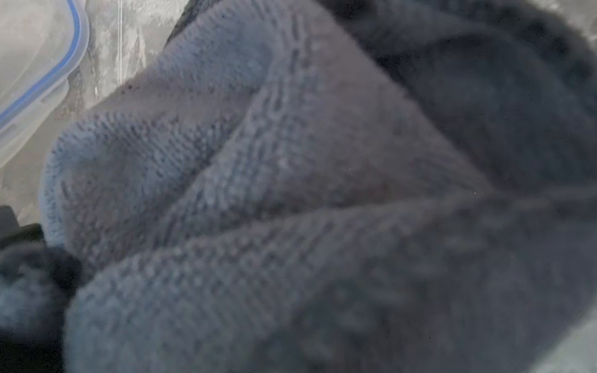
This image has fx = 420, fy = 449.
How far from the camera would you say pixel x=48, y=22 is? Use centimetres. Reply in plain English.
Relative to the camera, pixel x=48, y=22 sits at a depth of 21.4 cm.
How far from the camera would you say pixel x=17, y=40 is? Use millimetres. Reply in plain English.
From the lens, pixel x=17, y=40 is about 219 mm away.
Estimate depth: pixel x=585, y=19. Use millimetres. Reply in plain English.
Pixel x=585, y=19 sits 166 mm from the camera.
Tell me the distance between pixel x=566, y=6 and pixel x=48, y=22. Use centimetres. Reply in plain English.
The distance of pixel x=566, y=6 from pixel x=48, y=22 is about 24.1 cm.
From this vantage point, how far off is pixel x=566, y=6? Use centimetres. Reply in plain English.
Pixel x=566, y=6 appears at a camera distance of 16.7 cm.
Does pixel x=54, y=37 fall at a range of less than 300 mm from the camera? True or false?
true
